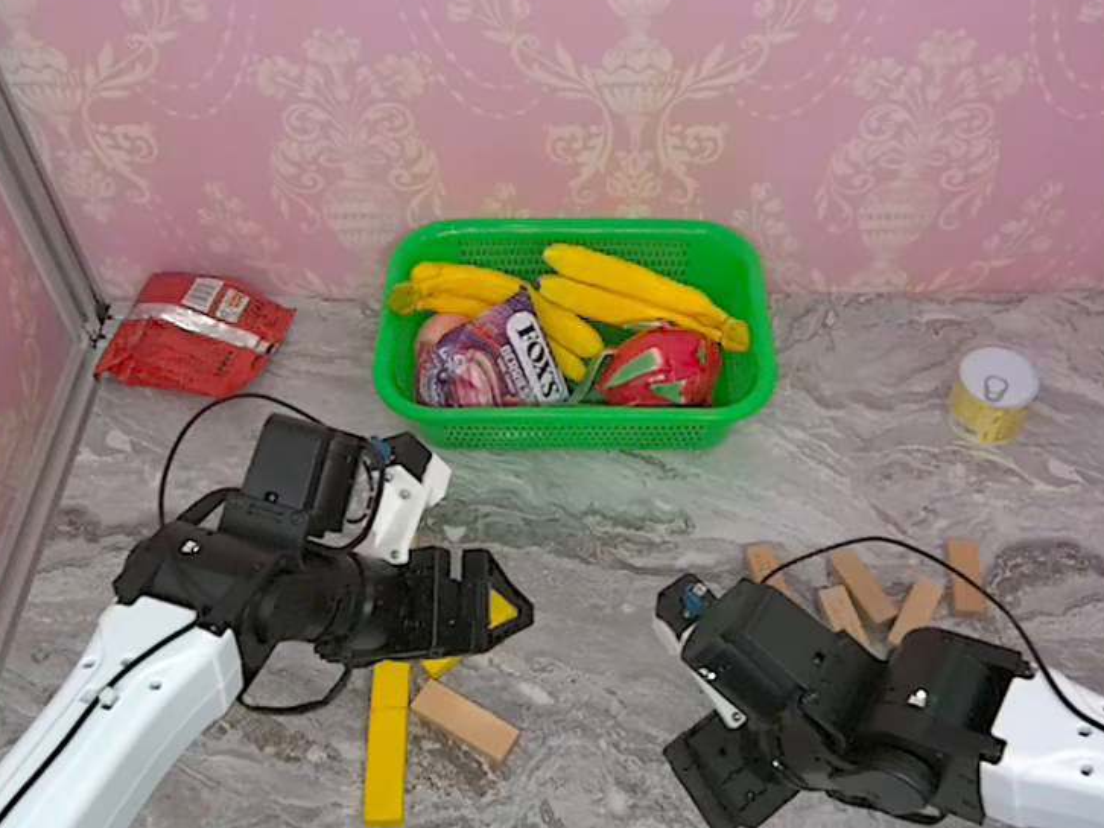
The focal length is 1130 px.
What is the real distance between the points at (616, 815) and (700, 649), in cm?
33.3
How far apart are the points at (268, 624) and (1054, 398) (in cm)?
88.3
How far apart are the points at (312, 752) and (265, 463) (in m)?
0.382
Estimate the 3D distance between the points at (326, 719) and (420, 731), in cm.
8.1
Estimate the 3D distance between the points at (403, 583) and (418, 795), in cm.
27.4
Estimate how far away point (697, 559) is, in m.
1.032
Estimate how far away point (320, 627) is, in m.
0.657
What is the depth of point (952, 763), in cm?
52.0
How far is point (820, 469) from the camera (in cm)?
109.9
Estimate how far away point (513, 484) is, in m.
1.086
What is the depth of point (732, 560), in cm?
102.9
